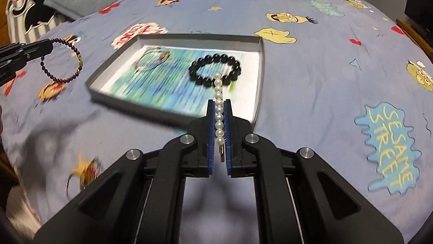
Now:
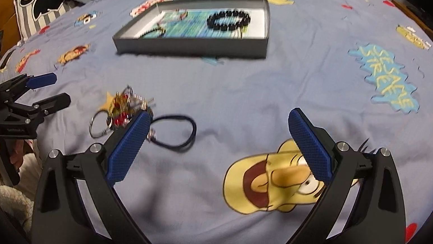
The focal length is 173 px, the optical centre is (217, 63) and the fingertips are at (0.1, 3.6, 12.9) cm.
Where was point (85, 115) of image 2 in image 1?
[61, 174]
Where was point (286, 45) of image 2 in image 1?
[281, 113]
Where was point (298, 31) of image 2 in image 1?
[298, 87]
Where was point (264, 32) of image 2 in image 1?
[255, 96]
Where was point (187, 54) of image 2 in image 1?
[159, 121]
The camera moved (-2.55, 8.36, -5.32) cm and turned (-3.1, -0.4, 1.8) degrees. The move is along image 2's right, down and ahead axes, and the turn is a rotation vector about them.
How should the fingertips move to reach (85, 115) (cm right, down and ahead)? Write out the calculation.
Match in image 1: (61, 174)
Lens distortion: too large to triangulate
Depth ≈ 19.5 cm
Right of the camera ≈ -19.8 cm
Down from the camera ≈ 7.8 cm
From the fingertips = (right, down, depth) - fingertips = (-19.8, 7.8, 19.5) - (0.1, 3.6, 12.9) = (-19.9, 4.2, 6.6) cm
Would the fingertips close on that exact spot? no
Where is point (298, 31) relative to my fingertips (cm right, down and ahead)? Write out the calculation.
Match in image 1: (298, 87)
Lens distortion: too large to triangulate
Depth ≈ 29.7 cm
Right of the camera ≈ 15.3 cm
Down from the camera ≈ -6.0 cm
From the fingertips = (right, down, depth) - fingertips = (15.3, -6.0, 29.7) - (0.1, 3.6, 12.9) = (15.2, -9.6, 16.8) cm
Would the fingertips close on that exact spot? no
